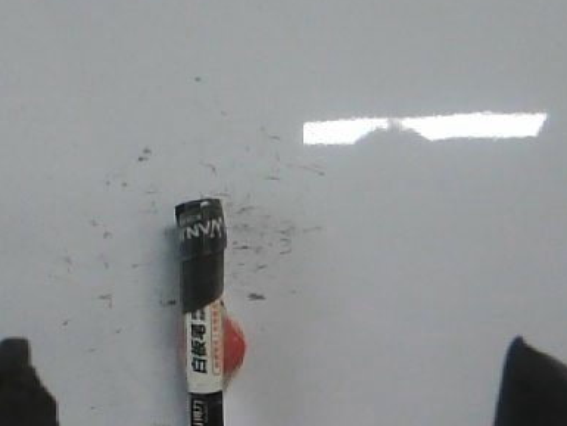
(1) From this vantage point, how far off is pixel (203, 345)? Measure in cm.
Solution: 30.5 cm
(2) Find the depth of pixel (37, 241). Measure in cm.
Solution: 32.6 cm
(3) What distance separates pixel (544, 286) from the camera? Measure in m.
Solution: 0.339 m
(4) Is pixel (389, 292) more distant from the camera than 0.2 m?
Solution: yes
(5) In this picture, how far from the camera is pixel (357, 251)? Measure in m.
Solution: 0.333 m
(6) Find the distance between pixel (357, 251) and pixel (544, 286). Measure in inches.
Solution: 3.5 in
